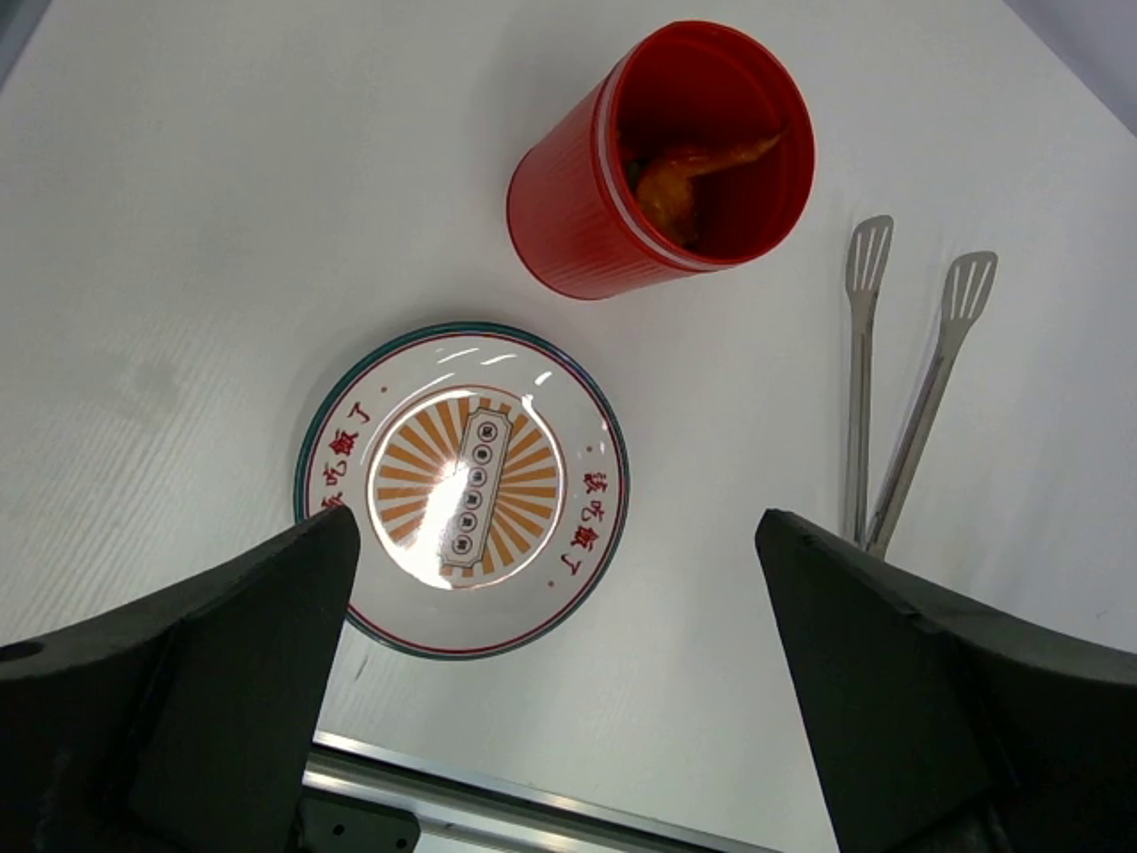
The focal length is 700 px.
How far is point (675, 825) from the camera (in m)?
0.50
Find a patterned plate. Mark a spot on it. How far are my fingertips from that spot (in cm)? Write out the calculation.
Where the fingertips would meet: at (562, 523), depth: about 14.9 cm
Patterned plate: at (468, 443), depth: about 42.1 cm
Forward = object depth - fingertip depth = 42.1 - 14.9 = 27.2 cm
Right of the fingertips: about -6.1 cm
Down from the fingertips: about -1.3 cm
Straight-line distance = sqrt(forward^2 + right^2 + down^2) = sqrt(27.2^2 + (-6.1)^2 + (-1.3)^2) = 27.9 cm
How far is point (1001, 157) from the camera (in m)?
0.57
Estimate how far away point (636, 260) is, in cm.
32.8
